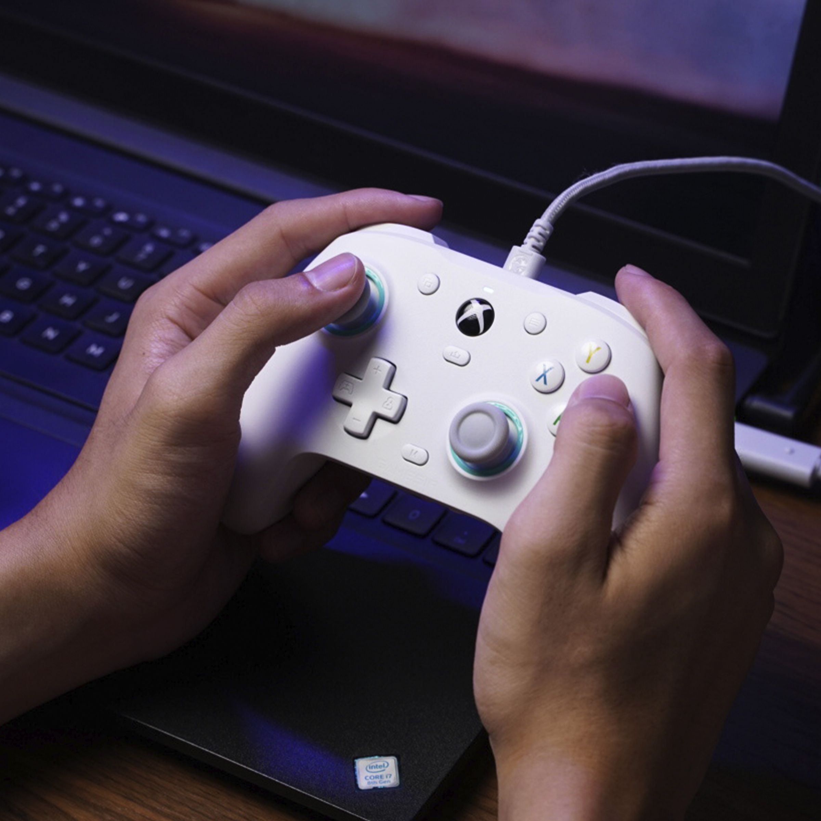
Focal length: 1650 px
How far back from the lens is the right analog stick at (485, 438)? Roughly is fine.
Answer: 53cm.
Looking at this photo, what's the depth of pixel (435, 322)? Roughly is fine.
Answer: 55cm.
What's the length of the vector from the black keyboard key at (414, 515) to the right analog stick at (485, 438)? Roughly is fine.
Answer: 11cm.
